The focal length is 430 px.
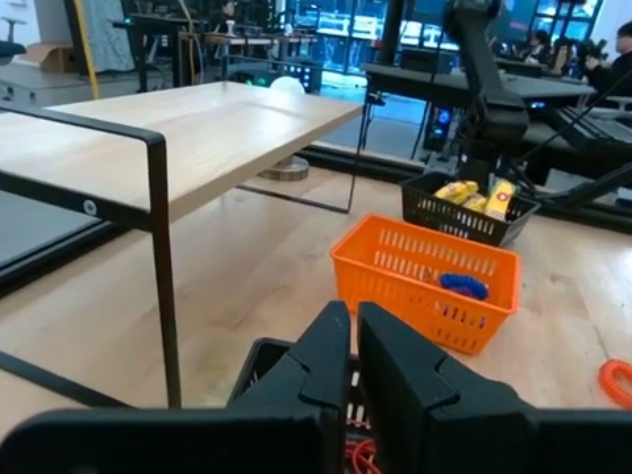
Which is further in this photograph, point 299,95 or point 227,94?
point 299,95

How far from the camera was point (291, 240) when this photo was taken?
0.51 metres

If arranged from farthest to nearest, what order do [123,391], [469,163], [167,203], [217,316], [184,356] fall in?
[469,163], [217,316], [184,356], [123,391], [167,203]

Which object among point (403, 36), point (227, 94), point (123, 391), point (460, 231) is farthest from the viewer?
point (403, 36)

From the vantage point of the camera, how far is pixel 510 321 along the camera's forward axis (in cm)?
40.9

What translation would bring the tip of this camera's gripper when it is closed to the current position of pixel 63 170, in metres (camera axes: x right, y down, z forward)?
(-0.142, -0.055, 0.112)

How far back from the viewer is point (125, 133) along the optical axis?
0.585 feet

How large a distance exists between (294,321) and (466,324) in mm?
143

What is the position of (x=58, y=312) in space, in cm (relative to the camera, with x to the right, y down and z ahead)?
(-21.1, 6.2, 34.4)

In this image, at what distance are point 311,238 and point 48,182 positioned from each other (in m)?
0.34

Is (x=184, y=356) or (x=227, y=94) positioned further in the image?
(x=227, y=94)

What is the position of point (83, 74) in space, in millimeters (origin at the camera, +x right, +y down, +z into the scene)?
(-2518, -1762, 4572)

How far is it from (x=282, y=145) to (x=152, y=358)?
185 mm

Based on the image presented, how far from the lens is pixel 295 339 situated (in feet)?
1.15

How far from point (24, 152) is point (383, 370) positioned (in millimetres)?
251

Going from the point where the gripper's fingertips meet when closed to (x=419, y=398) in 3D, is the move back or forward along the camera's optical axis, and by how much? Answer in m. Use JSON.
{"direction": "back", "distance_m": 0.047}

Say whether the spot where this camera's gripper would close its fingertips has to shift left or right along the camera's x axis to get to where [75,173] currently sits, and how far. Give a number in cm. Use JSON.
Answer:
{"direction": "left", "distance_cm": 13.4}

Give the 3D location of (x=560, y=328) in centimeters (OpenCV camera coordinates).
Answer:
(23.4, 8.8, 40.7)

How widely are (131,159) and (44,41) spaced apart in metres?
5.35

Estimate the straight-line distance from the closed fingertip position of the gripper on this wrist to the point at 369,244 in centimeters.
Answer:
34.4

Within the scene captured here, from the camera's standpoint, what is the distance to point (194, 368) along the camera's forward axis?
30.9cm

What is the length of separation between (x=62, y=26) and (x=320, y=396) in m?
5.62

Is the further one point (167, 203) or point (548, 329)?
point (548, 329)

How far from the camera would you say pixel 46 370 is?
11.32 inches

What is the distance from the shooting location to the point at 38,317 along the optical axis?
13.18 inches

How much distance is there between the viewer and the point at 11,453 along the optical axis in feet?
0.12

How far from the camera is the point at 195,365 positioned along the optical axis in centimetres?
31.1
